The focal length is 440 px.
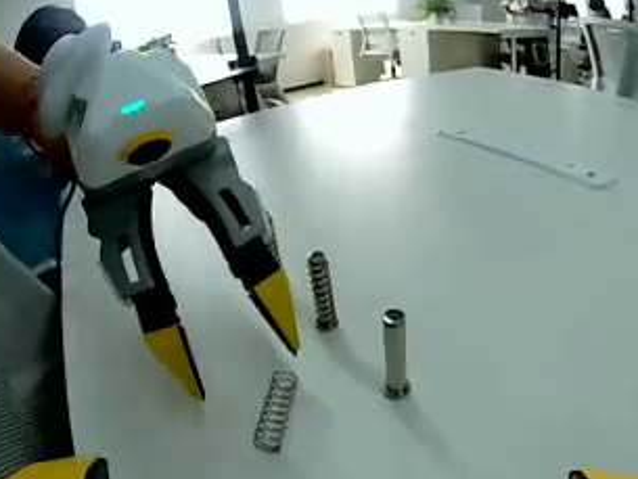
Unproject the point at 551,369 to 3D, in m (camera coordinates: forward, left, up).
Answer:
(0.242, -0.145, -0.080)

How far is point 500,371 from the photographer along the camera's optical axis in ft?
0.821

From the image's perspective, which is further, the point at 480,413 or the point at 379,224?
the point at 379,224

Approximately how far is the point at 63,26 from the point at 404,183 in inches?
34.69

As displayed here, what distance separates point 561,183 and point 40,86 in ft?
1.697

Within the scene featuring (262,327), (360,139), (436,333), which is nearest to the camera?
(436,333)

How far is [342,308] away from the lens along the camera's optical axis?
32.7 centimetres

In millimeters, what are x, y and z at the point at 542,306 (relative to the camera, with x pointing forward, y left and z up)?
(294, -164, -48)

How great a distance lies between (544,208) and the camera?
0.422m

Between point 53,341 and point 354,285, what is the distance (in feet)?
0.919

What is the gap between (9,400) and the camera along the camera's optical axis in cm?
24.7

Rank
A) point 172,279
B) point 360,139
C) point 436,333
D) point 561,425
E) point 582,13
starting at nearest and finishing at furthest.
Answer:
point 561,425
point 436,333
point 172,279
point 360,139
point 582,13

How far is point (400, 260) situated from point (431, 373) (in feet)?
0.433

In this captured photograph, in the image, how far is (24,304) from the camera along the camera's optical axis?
346 millimetres

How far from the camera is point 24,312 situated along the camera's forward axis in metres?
0.339

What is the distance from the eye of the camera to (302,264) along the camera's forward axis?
389mm

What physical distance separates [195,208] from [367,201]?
25.5 cm

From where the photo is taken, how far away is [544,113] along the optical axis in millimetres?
745

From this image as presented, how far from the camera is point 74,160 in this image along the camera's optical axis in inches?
7.78

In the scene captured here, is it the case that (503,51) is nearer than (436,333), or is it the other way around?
(436,333)

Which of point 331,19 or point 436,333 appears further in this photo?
point 331,19

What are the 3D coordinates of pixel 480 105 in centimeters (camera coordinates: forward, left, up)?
(82.2, -32.1, 27.1)

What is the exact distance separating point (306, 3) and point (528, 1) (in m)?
2.381
